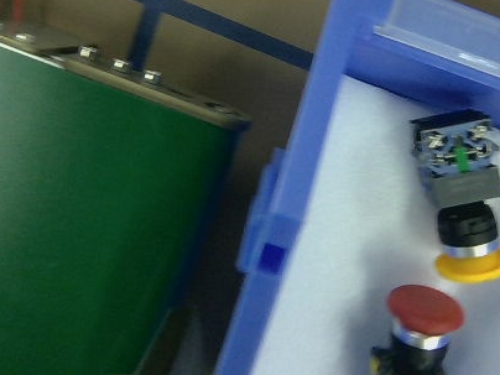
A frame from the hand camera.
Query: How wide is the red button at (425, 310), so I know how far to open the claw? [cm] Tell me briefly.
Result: To grasp the red button at (425, 310), the gripper must open about 3.7 cm.
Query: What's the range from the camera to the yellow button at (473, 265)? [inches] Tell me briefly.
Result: The yellow button at (473, 265) has a depth from the camera of 11.2 in.
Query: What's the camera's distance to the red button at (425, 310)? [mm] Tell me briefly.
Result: The camera is separated from the red button at (425, 310) by 282 mm.
